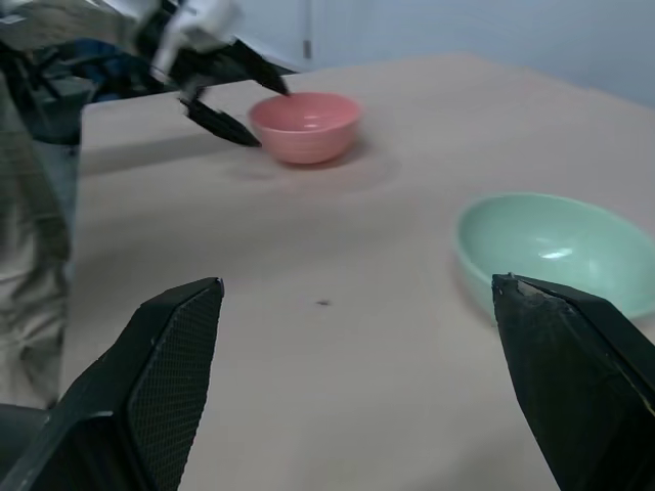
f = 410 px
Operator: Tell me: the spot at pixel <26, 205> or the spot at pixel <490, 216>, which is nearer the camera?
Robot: spot at pixel <490, 216>
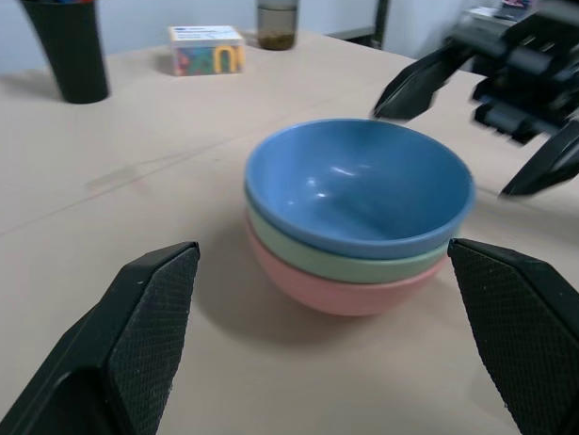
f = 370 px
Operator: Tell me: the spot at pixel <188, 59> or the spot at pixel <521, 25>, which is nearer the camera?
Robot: spot at pixel <521, 25>
